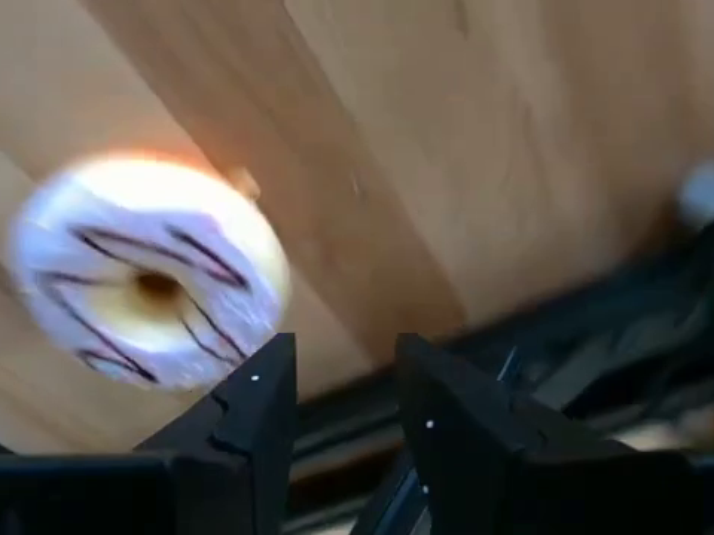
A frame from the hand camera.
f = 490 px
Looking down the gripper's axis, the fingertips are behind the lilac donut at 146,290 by 42 millimetres.
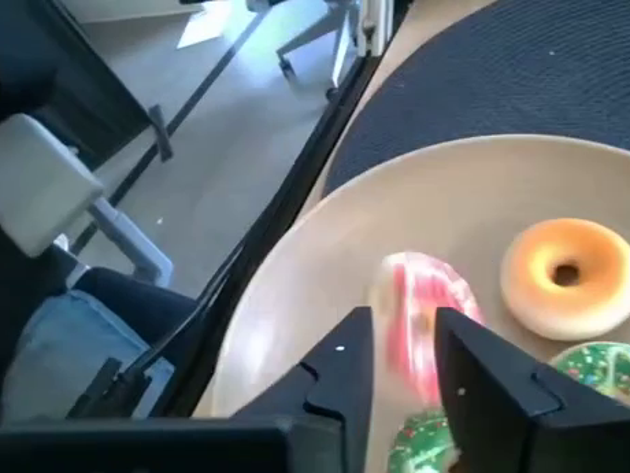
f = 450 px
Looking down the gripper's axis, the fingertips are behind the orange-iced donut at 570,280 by 46 millimetres.
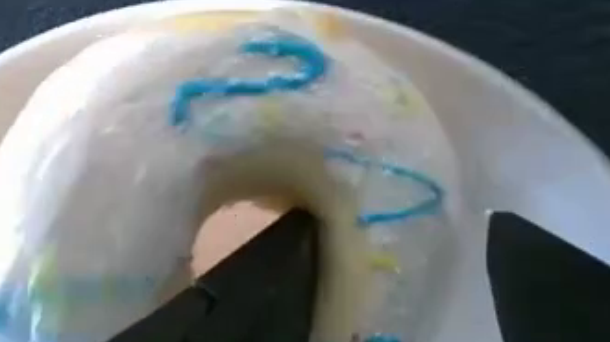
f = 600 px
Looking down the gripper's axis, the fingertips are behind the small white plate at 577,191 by 20 millimetres.
